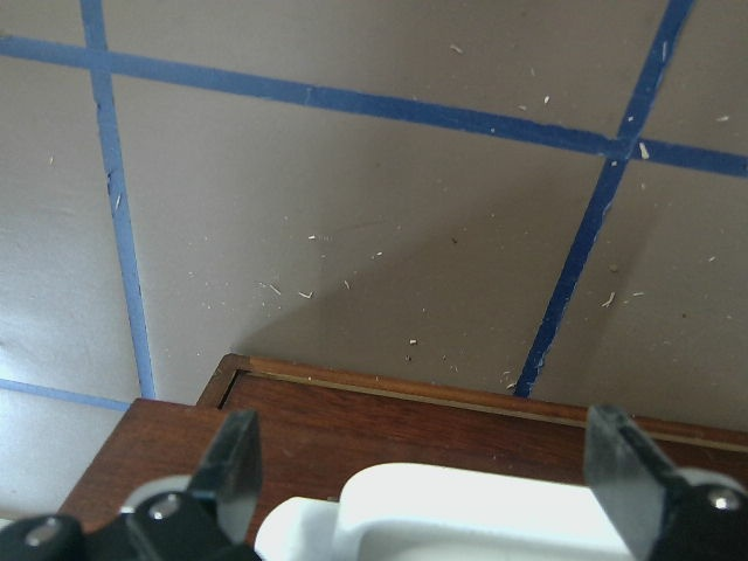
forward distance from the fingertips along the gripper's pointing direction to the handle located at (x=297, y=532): 2.1 centimetres
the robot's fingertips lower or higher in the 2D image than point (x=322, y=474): higher
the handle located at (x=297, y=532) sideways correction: 4.2 centimetres to the left
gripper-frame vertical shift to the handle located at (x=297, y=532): 5.6 centimetres down
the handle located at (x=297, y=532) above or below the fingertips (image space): below
